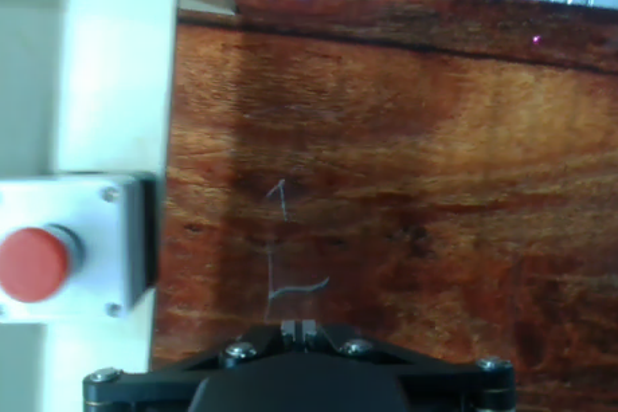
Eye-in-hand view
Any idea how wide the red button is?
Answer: The real-world width of the red button is close to 33 mm.
